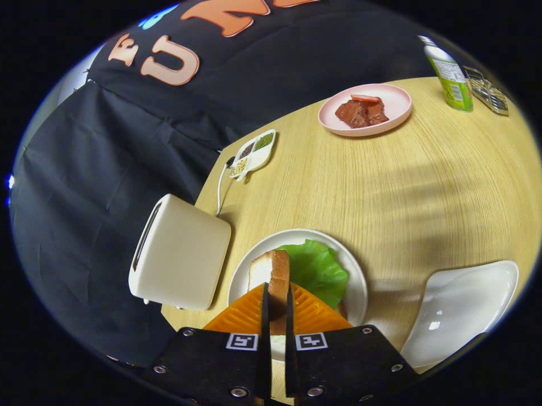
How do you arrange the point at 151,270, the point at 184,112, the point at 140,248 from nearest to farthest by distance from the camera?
1. the point at 151,270
2. the point at 140,248
3. the point at 184,112

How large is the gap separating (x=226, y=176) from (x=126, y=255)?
0.69m

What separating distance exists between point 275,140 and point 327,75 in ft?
1.03

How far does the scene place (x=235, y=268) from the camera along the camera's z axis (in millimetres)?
316

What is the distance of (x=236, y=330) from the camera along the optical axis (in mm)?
73

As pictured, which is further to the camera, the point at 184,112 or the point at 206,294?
the point at 184,112

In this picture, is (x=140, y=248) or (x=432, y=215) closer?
(x=432, y=215)

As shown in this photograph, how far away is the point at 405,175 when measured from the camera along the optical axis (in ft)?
0.64

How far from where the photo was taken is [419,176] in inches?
6.98

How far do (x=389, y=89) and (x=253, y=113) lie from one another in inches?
23.25

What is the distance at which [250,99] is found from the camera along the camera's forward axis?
25.24 inches

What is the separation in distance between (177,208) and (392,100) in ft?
1.55

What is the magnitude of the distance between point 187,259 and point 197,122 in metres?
0.88

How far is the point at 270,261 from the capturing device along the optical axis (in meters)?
0.15

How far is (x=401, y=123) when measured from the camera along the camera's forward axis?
21.6 centimetres

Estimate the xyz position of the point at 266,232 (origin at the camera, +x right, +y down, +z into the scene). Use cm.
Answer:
(-0.9, 5.8, 31.7)

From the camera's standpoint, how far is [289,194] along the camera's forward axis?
33.0cm

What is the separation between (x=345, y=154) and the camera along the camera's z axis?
28.9cm

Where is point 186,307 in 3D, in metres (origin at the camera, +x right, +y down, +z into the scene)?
(-0.153, 0.209, 0.254)

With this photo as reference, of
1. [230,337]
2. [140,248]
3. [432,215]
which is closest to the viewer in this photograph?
[230,337]

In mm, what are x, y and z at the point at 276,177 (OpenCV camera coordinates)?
(12, -60, 384)

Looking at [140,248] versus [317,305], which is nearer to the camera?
[317,305]

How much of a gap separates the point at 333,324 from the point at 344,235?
15.5cm
